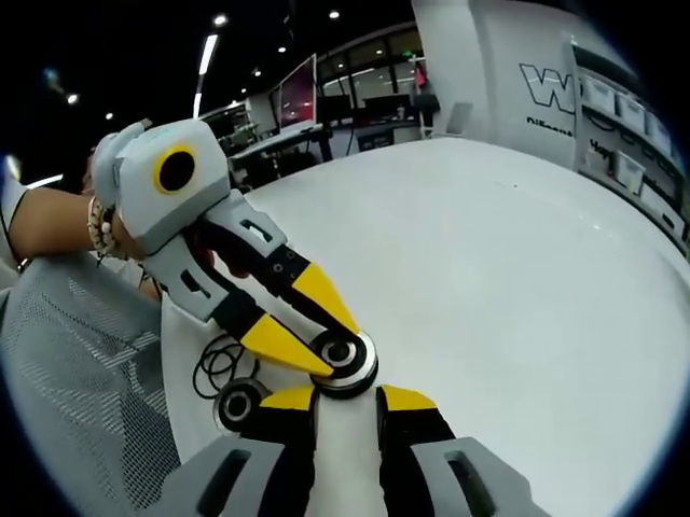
Please identify which of the point at [217, 173] and the point at [402, 91] is nearest the camera. The point at [217, 173]
If I'm looking through this camera, how far away is the point at [257, 115]? I need it in cm. Round it. 401cm
Where along the depth axis is the point at [530, 232], counting from the camera? I need it in cm. Round it. 22cm
Which is at less depth: the point at [222, 269] or the point at [430, 312]? The point at [430, 312]
